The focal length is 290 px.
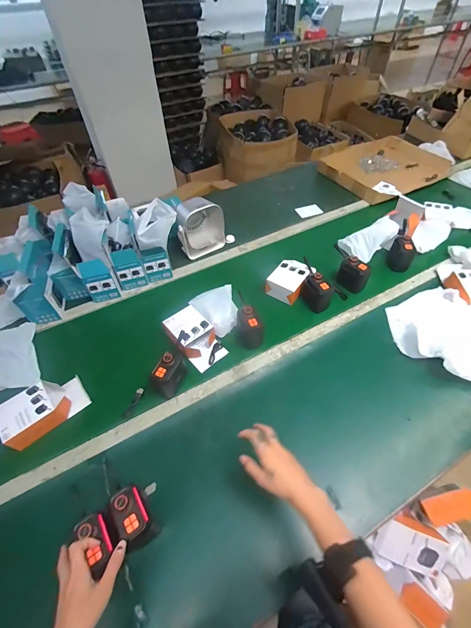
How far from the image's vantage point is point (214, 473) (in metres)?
0.637

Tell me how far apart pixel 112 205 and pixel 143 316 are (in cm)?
39.6

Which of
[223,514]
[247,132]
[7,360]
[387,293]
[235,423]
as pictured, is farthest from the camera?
[247,132]

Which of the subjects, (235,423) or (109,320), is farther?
(109,320)

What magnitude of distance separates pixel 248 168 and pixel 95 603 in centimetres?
233.6

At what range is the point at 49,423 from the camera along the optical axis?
70.9 cm

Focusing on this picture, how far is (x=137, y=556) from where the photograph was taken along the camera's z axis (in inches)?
21.39

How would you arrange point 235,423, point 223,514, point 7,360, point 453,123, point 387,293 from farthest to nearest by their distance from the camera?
1. point 453,123
2. point 387,293
3. point 7,360
4. point 235,423
5. point 223,514

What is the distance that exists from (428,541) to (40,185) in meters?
2.797

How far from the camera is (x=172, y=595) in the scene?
0.517 m

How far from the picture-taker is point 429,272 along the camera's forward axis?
1.007 m

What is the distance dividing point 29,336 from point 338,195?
1.339 m

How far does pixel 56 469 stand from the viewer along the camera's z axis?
0.653 meters

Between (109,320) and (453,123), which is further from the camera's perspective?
(453,123)

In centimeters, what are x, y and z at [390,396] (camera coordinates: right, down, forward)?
(38.6, 20.7, 72.7)

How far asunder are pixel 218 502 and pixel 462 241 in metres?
1.268

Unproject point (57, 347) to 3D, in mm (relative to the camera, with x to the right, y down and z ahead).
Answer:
(-532, 100, 871)

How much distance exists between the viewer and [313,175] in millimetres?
1487

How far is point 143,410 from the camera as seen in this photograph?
0.731 m

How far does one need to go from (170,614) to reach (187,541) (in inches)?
3.98

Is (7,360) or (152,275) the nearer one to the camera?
(7,360)

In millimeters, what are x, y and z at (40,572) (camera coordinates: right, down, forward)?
(-408, 539, 611)

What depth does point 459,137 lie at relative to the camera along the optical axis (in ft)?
5.066
